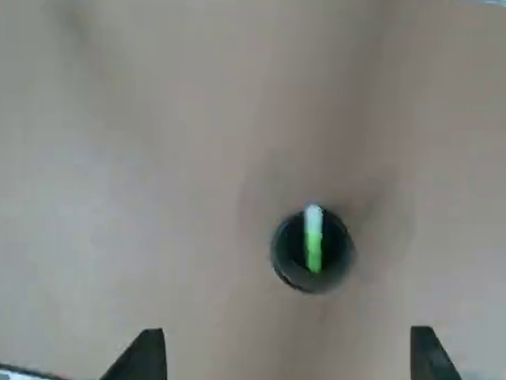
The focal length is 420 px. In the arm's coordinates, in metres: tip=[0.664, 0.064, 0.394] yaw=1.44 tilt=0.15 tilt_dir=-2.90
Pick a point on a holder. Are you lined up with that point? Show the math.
Holder: pixel (336, 250)
Spot straight below the gripper: (324, 236)
Gap right in the image ~ 0.013 m
Gap up in the image ~ -0.016 m
Image right, in the arm's axes = (cos(yaw), sin(yaw)) = (cos(1.44), sin(1.44)) = (0.130, 0.991)
Image up, in the arm's axes = (-sin(yaw), cos(yaw)) = (-0.991, 0.130)
Move = gap right * image right + gap up * image up = 0.013 * (0.130, 0.991) + (-0.016) * (-0.991, 0.130) = (0.018, 0.011) m
New position = tip + move = (0.664, 0.064) + (0.018, 0.011) = (0.682, 0.075) m
Distance to move = sqrt(0.018**2 + 0.011**2) = 0.021 m
Lined up (within 0.02 m)? 0.021 >= 0.02, so no
